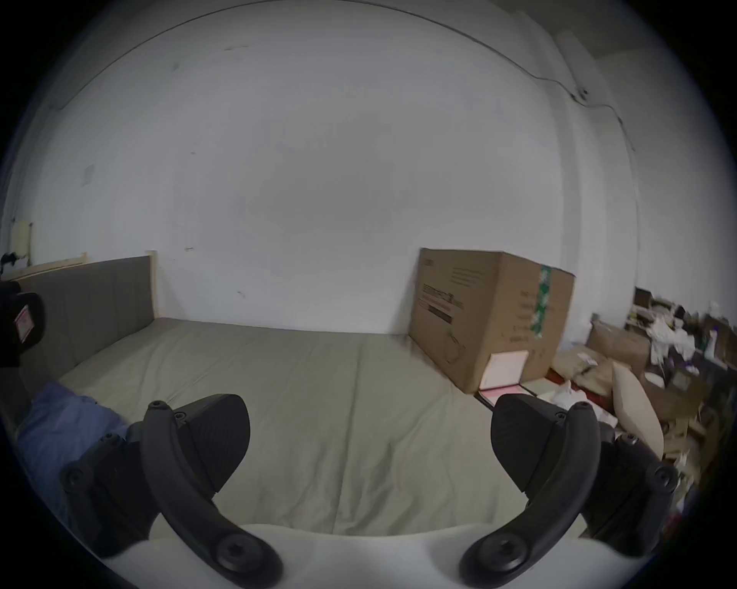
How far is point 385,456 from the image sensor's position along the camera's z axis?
39.1 centimetres

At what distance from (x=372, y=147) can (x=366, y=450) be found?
1243mm

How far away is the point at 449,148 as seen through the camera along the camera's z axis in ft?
3.35

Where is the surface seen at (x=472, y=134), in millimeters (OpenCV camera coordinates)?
(647, -1001, 1016)

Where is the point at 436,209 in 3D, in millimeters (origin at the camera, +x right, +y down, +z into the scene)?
(371, -467, 1092)

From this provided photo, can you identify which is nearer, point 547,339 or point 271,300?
point 547,339

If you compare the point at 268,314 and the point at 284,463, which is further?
the point at 268,314

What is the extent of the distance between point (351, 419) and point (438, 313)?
22.98 inches

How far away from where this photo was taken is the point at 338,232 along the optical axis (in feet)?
3.38

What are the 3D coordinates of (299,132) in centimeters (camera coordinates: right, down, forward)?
(-34.9, -83.0, 87.4)

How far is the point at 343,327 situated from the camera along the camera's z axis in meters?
1.14

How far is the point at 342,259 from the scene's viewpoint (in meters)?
1.06

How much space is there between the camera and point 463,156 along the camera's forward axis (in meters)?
1.04

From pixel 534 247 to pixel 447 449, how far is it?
1519 mm

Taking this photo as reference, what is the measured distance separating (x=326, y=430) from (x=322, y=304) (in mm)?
708

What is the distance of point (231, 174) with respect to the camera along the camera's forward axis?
851mm

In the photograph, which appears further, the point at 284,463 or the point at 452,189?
the point at 452,189

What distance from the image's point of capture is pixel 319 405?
54.6 centimetres

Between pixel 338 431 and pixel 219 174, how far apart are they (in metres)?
1.23

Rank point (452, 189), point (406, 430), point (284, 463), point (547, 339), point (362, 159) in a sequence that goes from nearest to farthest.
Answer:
point (284, 463), point (406, 430), point (547, 339), point (362, 159), point (452, 189)

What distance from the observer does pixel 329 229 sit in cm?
101.9

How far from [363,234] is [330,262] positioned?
0.706 ft

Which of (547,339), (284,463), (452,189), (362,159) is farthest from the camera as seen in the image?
(452,189)
